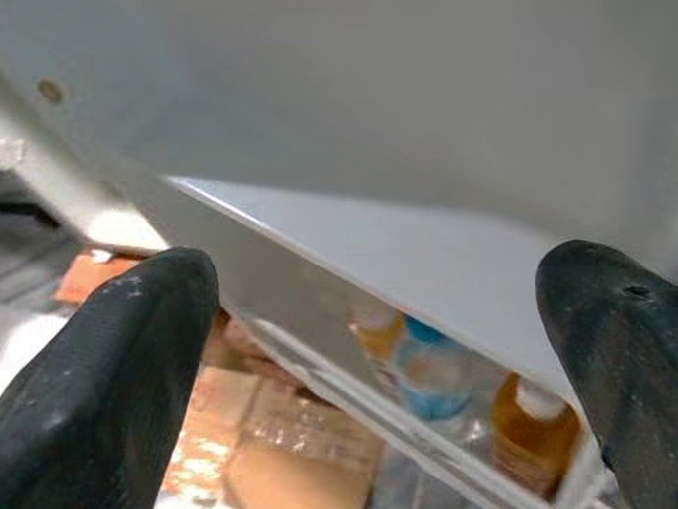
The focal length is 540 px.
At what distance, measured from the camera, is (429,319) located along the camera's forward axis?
0.707 feet

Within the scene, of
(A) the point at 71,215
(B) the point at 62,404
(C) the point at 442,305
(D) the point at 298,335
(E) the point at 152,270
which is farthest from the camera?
(A) the point at 71,215

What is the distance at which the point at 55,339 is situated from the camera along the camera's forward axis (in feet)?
0.222

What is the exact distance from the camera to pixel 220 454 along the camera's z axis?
0.871 m

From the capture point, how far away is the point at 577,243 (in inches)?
3.71

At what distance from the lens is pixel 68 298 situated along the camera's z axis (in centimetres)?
91.2

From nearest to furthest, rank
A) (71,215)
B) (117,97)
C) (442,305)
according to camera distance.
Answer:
(442,305) → (117,97) → (71,215)

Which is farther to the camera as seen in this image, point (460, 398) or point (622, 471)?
point (460, 398)

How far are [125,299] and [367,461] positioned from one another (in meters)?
0.781

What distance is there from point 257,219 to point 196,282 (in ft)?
0.620

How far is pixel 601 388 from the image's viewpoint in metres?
0.080

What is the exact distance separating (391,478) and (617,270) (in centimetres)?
76.9

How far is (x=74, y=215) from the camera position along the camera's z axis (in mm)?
860

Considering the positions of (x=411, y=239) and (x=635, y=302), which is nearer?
(x=635, y=302)

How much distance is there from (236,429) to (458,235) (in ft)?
2.440

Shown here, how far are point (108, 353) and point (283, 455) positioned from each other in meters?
0.825

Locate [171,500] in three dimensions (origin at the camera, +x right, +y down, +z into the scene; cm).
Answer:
(-26.6, 39.0, 85.9)

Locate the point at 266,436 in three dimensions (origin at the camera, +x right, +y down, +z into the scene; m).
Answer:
(-0.115, 0.289, 0.859)

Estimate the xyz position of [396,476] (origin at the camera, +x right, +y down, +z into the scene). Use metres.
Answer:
(0.083, 0.321, 0.777)

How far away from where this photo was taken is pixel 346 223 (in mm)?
264

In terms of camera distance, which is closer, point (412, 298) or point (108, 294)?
point (108, 294)

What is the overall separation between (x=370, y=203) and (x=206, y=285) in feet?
0.599

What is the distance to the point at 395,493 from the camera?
2.512 ft
